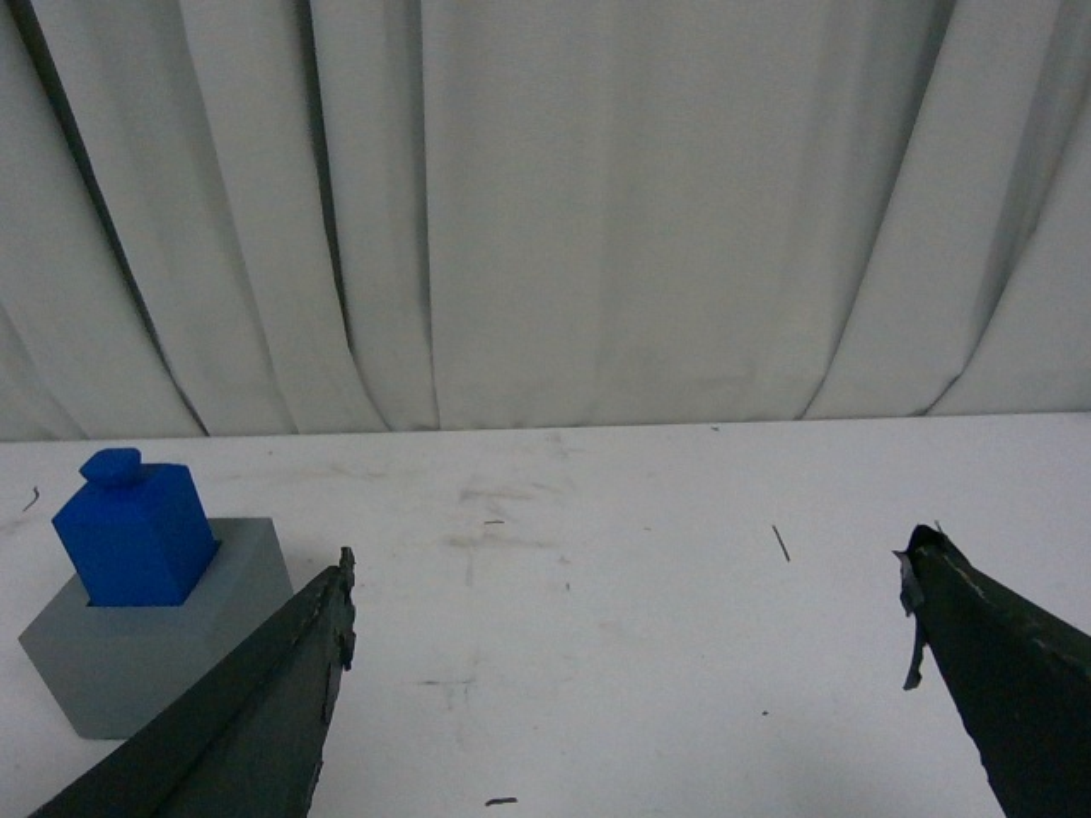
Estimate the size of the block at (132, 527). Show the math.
Actual size ≈ 8.2 cm
Opposite edges: (103, 449), (162, 606)
Size in pixels = √((162 − 103)² + (606 − 449)²) = 168 px
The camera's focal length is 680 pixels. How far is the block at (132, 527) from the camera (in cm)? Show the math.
Distance from the camera = focal length × actual size ÷ size in pixels = 680 × 8.2 ÷ 168 = 33.2 cm
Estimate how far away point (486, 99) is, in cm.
44.4
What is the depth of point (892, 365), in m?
0.598
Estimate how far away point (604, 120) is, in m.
0.460
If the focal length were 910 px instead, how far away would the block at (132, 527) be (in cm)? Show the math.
Distance from the camera = focal length × actual size ÷ size in pixels = 910 × 8.2 ÷ 168 = 44.4 cm
